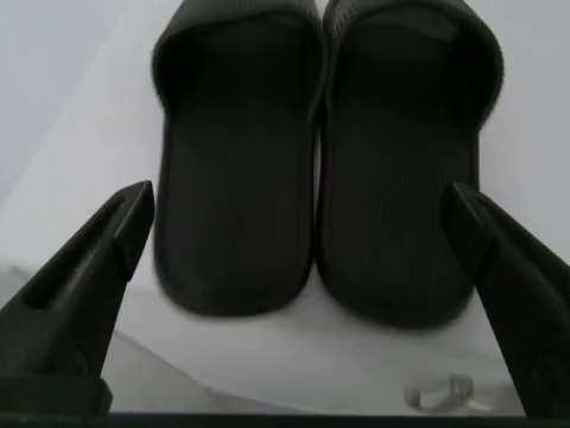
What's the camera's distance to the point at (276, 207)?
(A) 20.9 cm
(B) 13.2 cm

(A) 20.9 cm

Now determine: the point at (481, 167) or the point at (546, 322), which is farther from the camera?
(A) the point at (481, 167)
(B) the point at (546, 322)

(A) the point at (481, 167)

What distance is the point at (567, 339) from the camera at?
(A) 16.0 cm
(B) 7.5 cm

(B) 7.5 cm

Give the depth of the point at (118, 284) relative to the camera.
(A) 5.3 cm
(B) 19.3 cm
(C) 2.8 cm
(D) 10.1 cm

(D) 10.1 cm

